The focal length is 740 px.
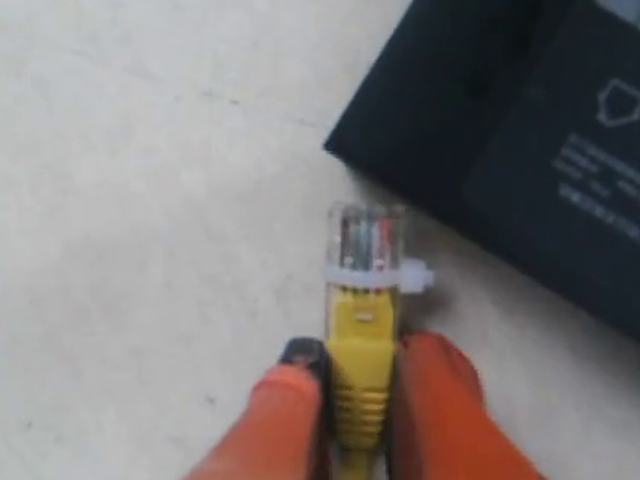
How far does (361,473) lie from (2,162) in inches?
3.19

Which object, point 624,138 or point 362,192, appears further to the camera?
point 362,192

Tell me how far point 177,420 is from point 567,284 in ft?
0.236

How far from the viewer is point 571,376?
0.407ft

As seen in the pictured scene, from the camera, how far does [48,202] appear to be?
13.2cm

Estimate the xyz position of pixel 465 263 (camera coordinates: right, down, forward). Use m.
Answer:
(0.025, 0.004, 0.125)

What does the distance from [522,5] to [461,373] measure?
5.6cm

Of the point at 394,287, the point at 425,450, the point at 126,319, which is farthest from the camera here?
the point at 126,319

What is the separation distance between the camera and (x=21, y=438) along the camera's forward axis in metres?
0.137

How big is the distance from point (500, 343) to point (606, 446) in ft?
0.081

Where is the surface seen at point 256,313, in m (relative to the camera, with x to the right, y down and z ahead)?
(-0.011, 0.013, 0.130)

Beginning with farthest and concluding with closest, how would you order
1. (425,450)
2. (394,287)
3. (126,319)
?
(126,319), (394,287), (425,450)

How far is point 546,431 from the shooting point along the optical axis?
0.412 feet

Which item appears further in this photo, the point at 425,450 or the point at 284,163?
the point at 284,163

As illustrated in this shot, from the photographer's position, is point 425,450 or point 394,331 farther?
point 394,331

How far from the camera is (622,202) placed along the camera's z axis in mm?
98

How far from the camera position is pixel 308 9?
0.124m

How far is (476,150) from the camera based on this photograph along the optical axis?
100 mm

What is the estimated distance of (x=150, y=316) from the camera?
13.2 centimetres

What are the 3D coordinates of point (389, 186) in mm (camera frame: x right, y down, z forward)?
(10, -8, 103)

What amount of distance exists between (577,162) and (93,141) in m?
0.081

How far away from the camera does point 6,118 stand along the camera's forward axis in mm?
132

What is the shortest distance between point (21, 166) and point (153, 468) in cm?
5.7
